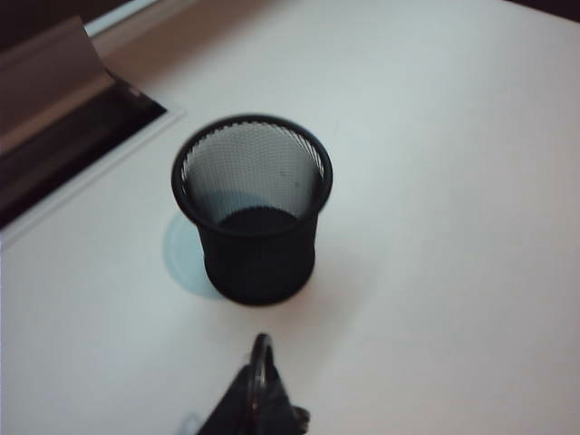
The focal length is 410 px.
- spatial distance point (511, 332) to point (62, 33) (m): 0.442
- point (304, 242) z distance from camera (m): 0.250
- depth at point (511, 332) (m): 0.288
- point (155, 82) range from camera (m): 0.413
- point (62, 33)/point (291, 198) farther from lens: point (62, 33)
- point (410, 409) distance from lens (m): 0.259
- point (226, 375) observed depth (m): 0.266
